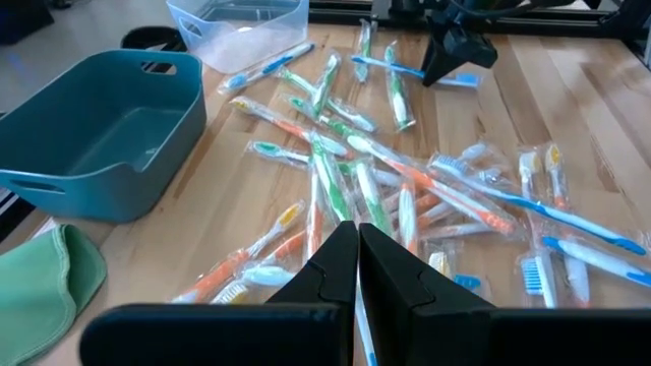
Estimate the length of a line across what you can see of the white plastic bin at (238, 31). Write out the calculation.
Physical size ≈ 19.5 cm
Edges: (183, 36), (305, 36)
Size in the image = 305 - 183 = 122 px
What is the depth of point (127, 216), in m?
0.306
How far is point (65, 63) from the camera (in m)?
2.350
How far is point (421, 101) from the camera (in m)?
0.446
